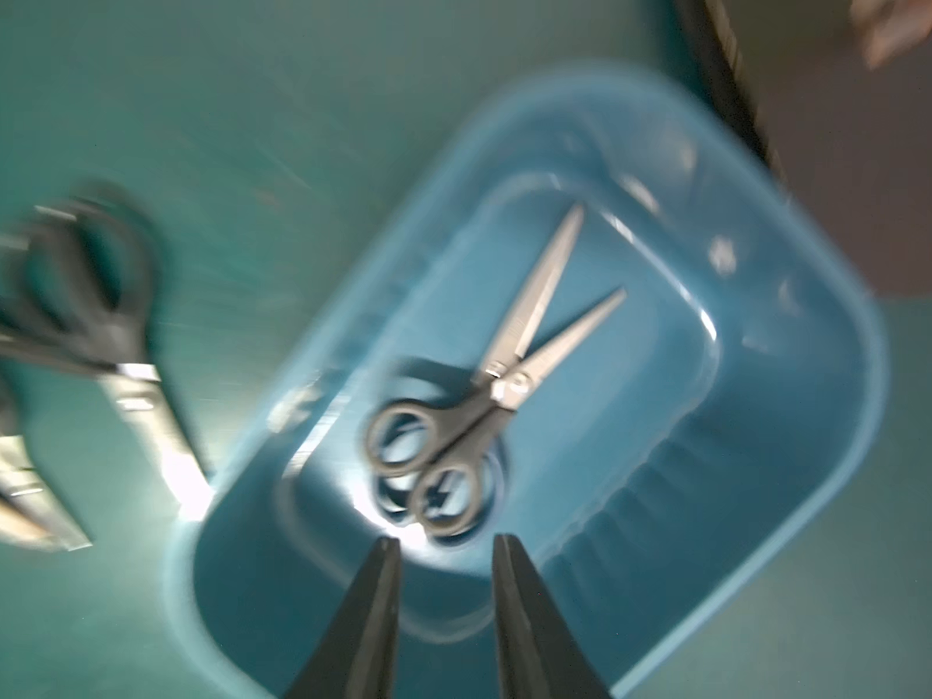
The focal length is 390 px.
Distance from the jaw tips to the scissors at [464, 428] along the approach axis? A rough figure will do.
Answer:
0.08 metres or so.
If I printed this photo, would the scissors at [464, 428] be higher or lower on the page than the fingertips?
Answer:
In the photo, the scissors at [464, 428] appears higher than the fingertips.
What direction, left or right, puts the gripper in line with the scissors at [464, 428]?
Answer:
Right.
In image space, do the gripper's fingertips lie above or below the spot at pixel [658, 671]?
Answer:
In the 2D image, the gripper's fingertips are above the spot at pixel [658, 671].
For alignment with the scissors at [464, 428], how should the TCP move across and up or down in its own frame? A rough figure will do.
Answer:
Shift 0.01 metres right and 0.03 metres down.
